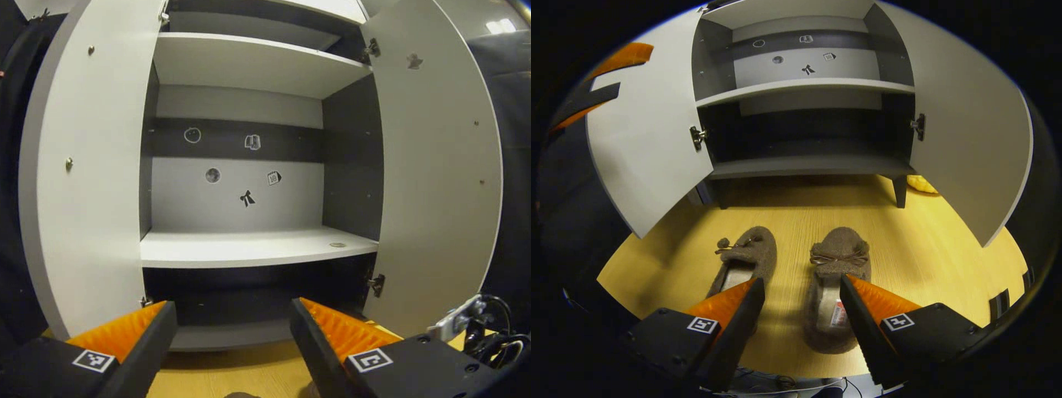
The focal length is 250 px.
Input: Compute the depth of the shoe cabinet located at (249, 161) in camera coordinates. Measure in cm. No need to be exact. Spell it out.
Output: Sixty-six centimetres.
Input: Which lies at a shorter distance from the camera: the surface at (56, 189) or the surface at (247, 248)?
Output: The surface at (56, 189).
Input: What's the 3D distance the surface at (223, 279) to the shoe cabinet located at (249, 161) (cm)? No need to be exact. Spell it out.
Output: Thirty-eight centimetres.
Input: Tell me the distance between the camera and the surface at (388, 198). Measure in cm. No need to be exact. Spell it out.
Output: Forty-seven centimetres.
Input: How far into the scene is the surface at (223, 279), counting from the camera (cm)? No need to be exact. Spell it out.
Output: Sixty-six centimetres.
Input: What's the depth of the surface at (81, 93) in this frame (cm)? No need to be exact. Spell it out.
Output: Twelve centimetres.
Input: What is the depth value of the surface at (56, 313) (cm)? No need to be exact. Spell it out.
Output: Nine centimetres.
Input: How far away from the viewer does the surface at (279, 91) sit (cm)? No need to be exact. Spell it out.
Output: Sixty-six centimetres.
